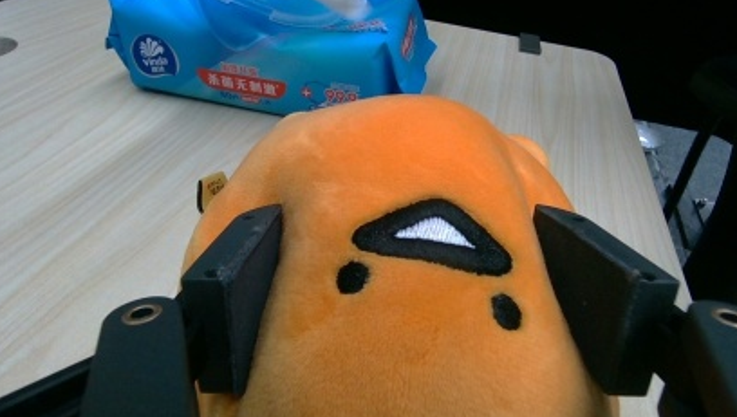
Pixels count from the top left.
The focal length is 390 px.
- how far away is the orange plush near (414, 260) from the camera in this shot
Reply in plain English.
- In this image, the depth of the orange plush near (414, 260) is roughly 7.8cm.
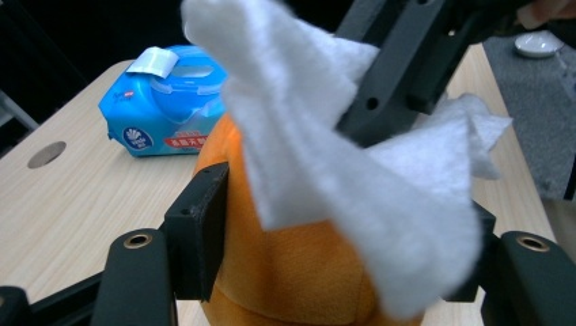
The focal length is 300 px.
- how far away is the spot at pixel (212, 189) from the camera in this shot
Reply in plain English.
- In this image, the depth of the spot at pixel (212, 189) is roughly 7.8cm.
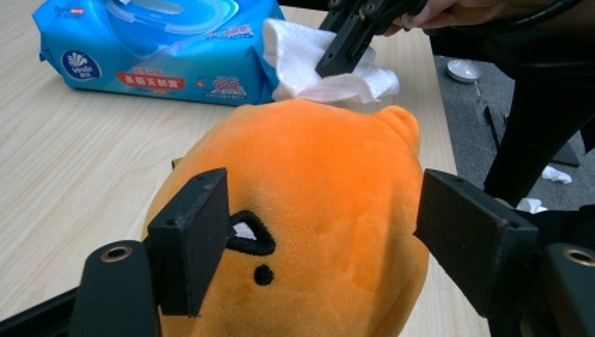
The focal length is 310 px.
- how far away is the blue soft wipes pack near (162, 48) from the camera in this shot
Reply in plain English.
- In this image, the depth of the blue soft wipes pack near (162, 48) is roughly 24.6cm.
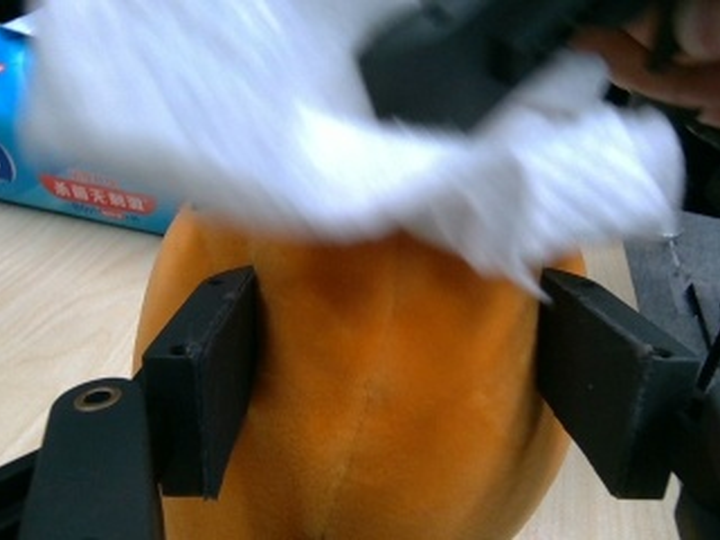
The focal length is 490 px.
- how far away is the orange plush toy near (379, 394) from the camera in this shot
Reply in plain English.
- In this image, the depth of the orange plush toy near (379, 394) is roughly 7.8cm.
